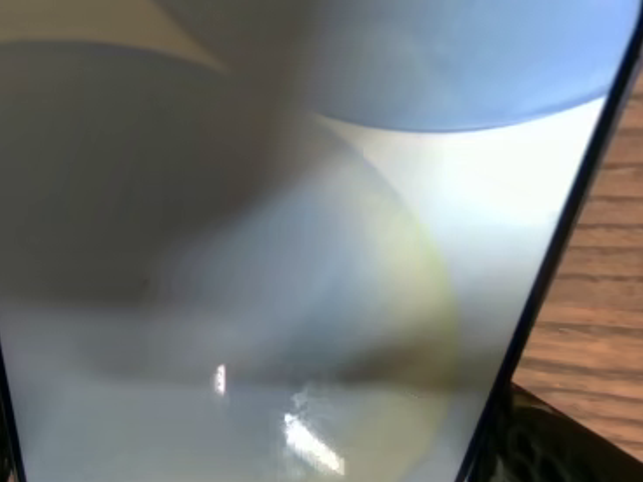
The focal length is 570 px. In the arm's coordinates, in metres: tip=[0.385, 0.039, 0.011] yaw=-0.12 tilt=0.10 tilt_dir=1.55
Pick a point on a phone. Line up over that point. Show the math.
Phone: pixel (283, 82)
Spot straight below the gripper: (247, 404)
Gap right in the picture ≈ 0.004 m
Gap up in the picture ≈ 0.055 m
Picture right, in the arm's axes = (cos(yaw), sin(yaw)) = (cos(-0.12), sin(-0.12)) = (0.993, -0.120)
Picture up, in the arm's axes = (-sin(yaw), cos(yaw)) = (0.120, 0.993)
Move = gap right × picture right + gap up × picture up = 0.004 × (0.993, -0.120) + 0.055 × (0.120, 0.993) = (0.011, 0.054) m
Goal = tip + move = (0.385, 0.039) + (0.011, 0.054) = (0.396, 0.093) m
Length of the move = √(0.011² + 0.054²) = 0.055 m
Lined up before moving (within 0.02 m)? 0.055 ≥ 0.02, so no
